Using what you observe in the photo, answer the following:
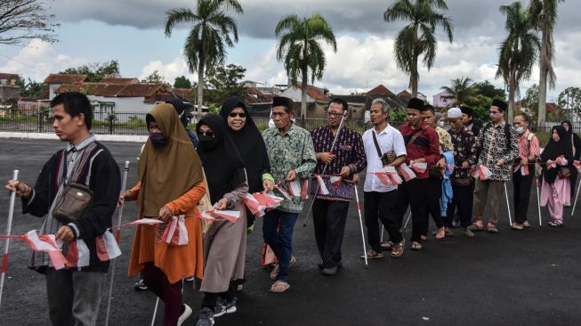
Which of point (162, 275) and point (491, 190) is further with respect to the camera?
point (491, 190)

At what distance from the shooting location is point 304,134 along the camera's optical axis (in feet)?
18.9

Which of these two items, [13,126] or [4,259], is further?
[13,126]

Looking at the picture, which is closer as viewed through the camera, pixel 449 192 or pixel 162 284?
pixel 162 284

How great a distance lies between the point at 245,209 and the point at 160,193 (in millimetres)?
1002

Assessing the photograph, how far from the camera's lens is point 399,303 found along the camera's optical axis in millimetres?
5273

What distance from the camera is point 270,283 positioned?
582 cm

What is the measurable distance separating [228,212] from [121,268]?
2.44 m

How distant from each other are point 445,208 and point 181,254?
5.63 meters

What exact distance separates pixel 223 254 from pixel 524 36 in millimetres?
37077

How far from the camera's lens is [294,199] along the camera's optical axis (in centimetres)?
565

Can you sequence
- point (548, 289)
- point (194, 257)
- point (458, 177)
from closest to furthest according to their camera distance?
point (194, 257), point (548, 289), point (458, 177)

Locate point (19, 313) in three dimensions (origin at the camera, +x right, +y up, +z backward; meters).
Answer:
(-2.29, -1.26, -4.64)

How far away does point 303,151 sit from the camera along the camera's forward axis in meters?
5.72

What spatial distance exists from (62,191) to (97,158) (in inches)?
11.4

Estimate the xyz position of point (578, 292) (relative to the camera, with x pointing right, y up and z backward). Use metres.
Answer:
(3.02, -1.36, -5.78)

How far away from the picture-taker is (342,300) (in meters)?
5.31

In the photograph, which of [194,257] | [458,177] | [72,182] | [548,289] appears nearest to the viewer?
[72,182]

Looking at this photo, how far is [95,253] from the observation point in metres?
3.41

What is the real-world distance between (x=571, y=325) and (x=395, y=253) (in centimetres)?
252

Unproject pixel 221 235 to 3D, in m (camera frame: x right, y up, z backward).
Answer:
(-0.57, -0.59, -4.51)

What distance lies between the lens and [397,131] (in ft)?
22.1

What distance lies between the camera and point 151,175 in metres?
3.98
